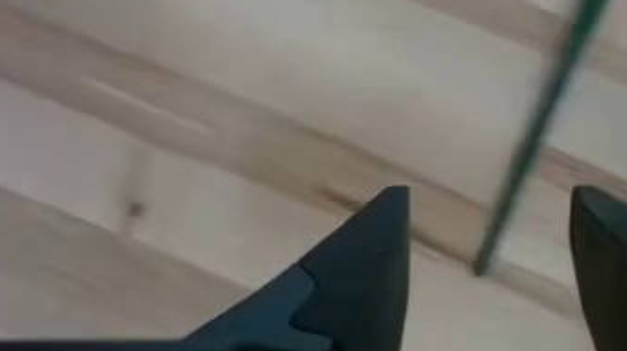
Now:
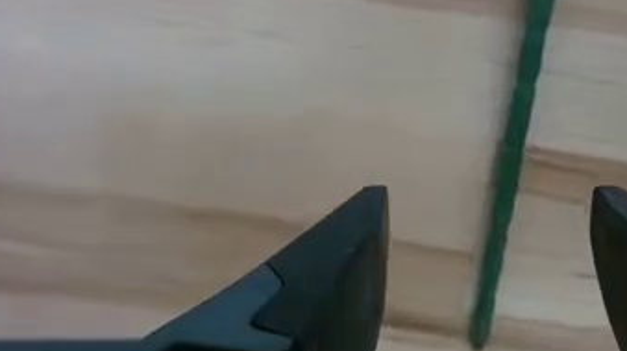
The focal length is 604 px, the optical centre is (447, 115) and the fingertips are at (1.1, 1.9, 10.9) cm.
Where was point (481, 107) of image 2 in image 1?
[516, 109]
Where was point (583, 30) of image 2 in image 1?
[601, 76]
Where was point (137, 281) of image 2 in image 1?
[261, 167]
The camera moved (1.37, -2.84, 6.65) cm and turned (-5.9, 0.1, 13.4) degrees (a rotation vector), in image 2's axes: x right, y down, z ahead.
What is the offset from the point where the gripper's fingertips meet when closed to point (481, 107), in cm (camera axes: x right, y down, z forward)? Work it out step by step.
In image 1: (516, 109)
Lens distortion: small
With the camera's turn undone = (516, 109) rotated by (5.9, -0.1, -13.4) degrees = (505, 31)
Parallax in y = 31 - 107 = -76 px
Pixels from centre = 31 - 115 = -84 px
Depth = (focal length · move down - pixels from centre · move ahead) / parallax = (604 · (-2.84) - (-84) · 6.65) / (-76) = (-1715.36 - (-558.6)) / (-76) = -1156.76 / (-76) = 15.2 cm
Right of the camera = (x - centre x) · depth / focal length = (481 - 447) · 15.2 / 604 = 0.9 cm
Down from the camera = (y - centre y) · depth / focal length = (107 - 115) · 15.2 / 604 = -0.2 cm
From the fingertips = (right, down, depth) - fingertips = (0.9, -0.2, 15.2) - (1.1, 1.9, 10.9) = (-0.2, -2.1, 4.3) cm
Between the fingers? no
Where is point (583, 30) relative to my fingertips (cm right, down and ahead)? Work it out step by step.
In image 1: (601, 76)
Lens distortion: small
With the camera's turn undone = (601, 76) rotated by (5.9, -0.1, -13.4) degrees = (581, -22)
Parallax in y = -22 - 30 = -52 px
Pixels from centre = -22 - 115 = -137 px
Depth = (focal length · move down - pixels from centre · move ahead) / parallax = (604 · (-2.84) - (-137) · 6.65) / (-52) = (-1715.36 - (-911.05)) / (-52) = -804.31 / (-52) = 15.5 cm
Right of the camera = (x - centre x) · depth / focal length = (583 - 447) · 15.5 / 604 = 3.5 cm
Down from the camera = (y - centre y) · depth / focal length = (30 - 115) · 15.5 / 604 = -2.2 cm
From the fingertips = (right, down, depth) - fingertips = (3.5, -2.2, 15.5) - (1.1, 1.9, 10.9) = (2.4, -4.1, 4.6) cm
Between the fingers? no
